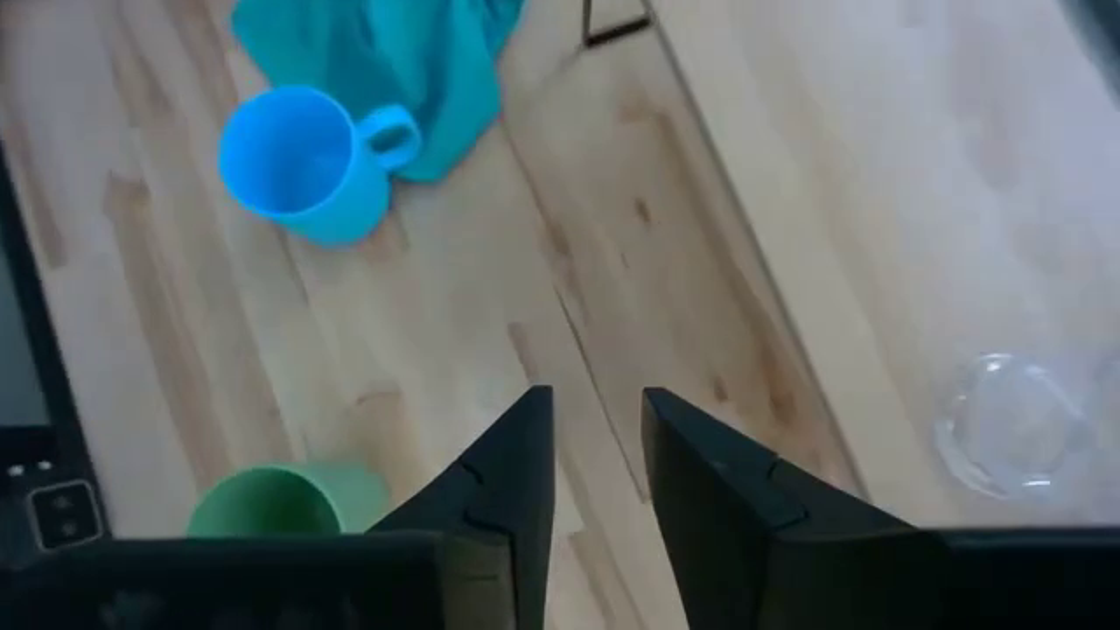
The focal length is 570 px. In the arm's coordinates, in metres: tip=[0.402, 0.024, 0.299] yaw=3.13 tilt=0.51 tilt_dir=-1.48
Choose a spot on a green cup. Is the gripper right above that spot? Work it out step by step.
Green cup: at (272, 504)
Going straight down, the gripper lands at: (599, 403)
Error right in the image ≈ -0.197 m
Error up in the image ≈ -0.062 m
Image right, in the arm's axes = (cos(yaw), sin(yaw)) = (cos(3.13), sin(3.13)) = (-1.000, 0.012)
Image up, in the arm's axes = (-sin(yaw), cos(yaw)) = (-0.012, -1.000)
Move = error right * image right + error up * image up = -0.197 * (-1.000, 0.012) + (-0.062) * (-0.012, -1.000) = (0.198, 0.060) m
New position = tip + move = (0.402, 0.024) + (0.198, 0.060) = (0.600, 0.084) m
Length of the move = sqrt(0.198^2 + 0.060^2) = 0.207 m
Lined up (within 0.02 m)? 0.207 >= 0.02, so no
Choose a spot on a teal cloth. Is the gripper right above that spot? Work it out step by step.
Teal cloth: at (378, 51)
Going straight down, the gripper lands at: (599, 403)
Error right in the image ≈ -0.161 m
Error up in the image ≈ 0.254 m
Image right, in the arm's axes = (cos(yaw), sin(yaw)) = (cos(3.13), sin(3.13)) = (-1.000, 0.012)
Image up, in the arm's axes = (-sin(yaw), cos(yaw)) = (-0.012, -1.000)
Move = error right * image right + error up * image up = -0.161 * (-1.000, 0.012) + 0.254 * (-0.012, -1.000) = (0.158, -0.256) m
New position = tip + move = (0.402, 0.024) + (0.158, -0.256) = (0.560, -0.232) m
Length of the move = sqrt(0.158^2 + (-0.256)^2) = 0.301 m
Lined up (within 0.02 m)? 0.301 >= 0.02, so no
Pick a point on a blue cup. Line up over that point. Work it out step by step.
Blue cup: at (300, 158)
Going straight down, the gripper lands at: (599, 403)
Error right in the image ≈ -0.210 m
Error up in the image ≈ 0.169 m
Image right, in the arm's axes = (cos(yaw), sin(yaw)) = (cos(3.13), sin(3.13)) = (-1.000, 0.012)
Image up, in the arm's axes = (-sin(yaw), cos(yaw)) = (-0.012, -1.000)
Move = error right * image right + error up * image up = -0.210 * (-1.000, 0.012) + 0.169 * (-0.012, -1.000) = (0.208, -0.172) m
New position = tip + move = (0.402, 0.024) + (0.208, -0.172) = (0.610, -0.148) m
Length of the move = sqrt(0.208^2 + (-0.172)^2) = 0.270 m
Lined up before moving (within 0.02 m)? 0.270 >= 0.02, so no
